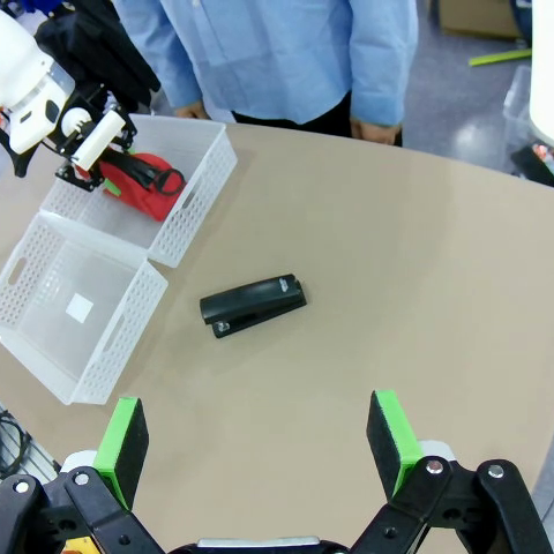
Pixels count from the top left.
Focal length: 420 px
In real life, the stapler is about 0.11 meters long.
The estimated depth of the stapler from the camera is 0.46 meters.
